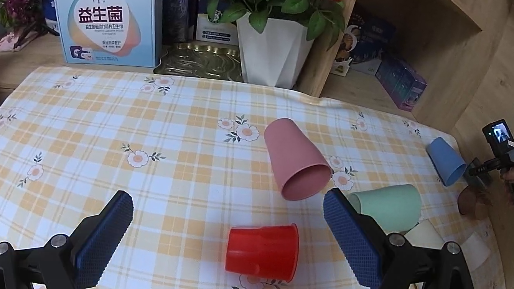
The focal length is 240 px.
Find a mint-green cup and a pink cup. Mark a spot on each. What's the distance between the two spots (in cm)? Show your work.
Mint-green cup: at (393, 206), depth ≈ 23.7 cm
Pink cup: at (305, 165), depth ≈ 25.9 cm
Difference across the image ≈ 13.9 cm
Depth difference = 25.9 − 23.7 = 2.2 cm
Total distance = √(difference across the image² + depth difference²) = √(13.9² + 2.2²) = 14.1 cm
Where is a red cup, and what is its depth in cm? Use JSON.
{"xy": [265, 251], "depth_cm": 19.4}
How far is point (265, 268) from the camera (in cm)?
19.0
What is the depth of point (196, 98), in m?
0.431
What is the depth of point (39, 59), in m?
0.529
